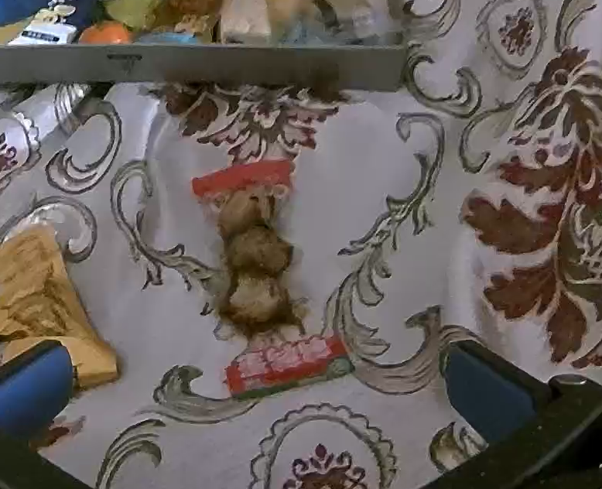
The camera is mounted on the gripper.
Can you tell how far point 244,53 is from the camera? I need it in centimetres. roughly 35.4 centimetres
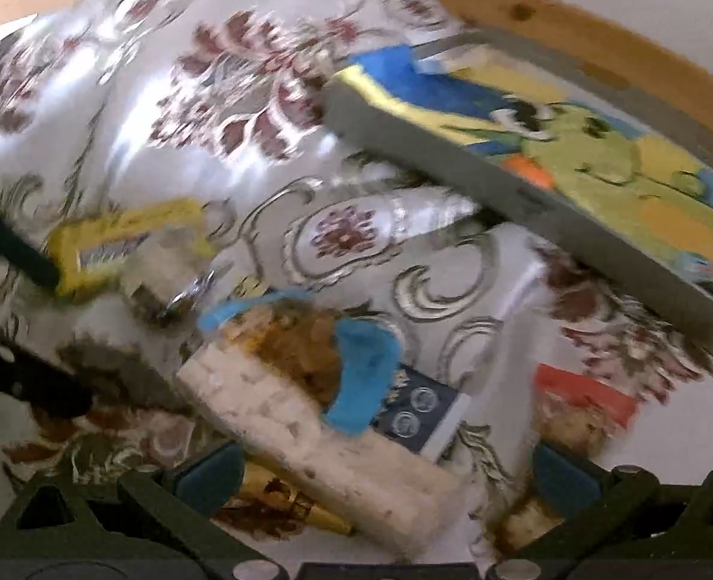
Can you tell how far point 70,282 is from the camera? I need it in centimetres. roughly 23.9 centimetres
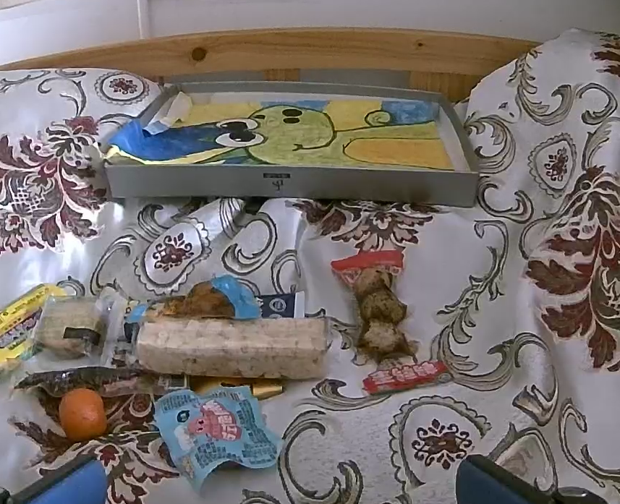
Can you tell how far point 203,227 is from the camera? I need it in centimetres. roughly 48.9 centimetres
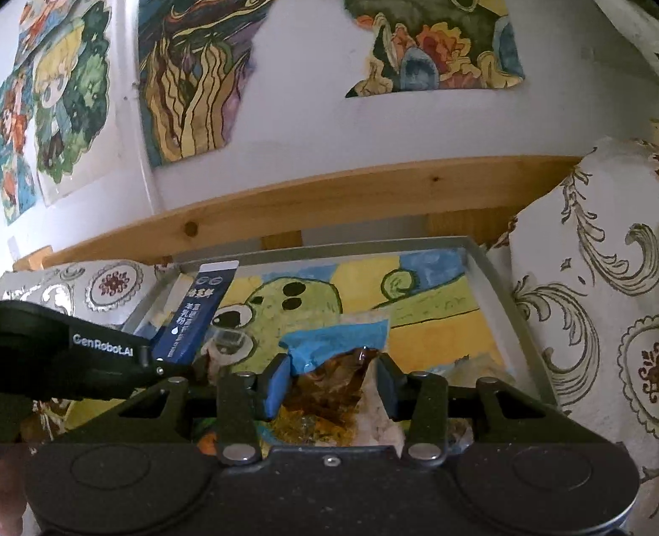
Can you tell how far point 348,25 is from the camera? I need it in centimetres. roughly 31.1 centimetres
